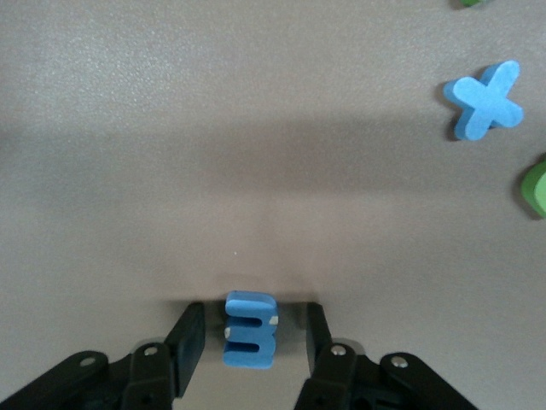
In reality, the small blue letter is 23 mm wide.
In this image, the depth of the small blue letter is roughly 150 mm.
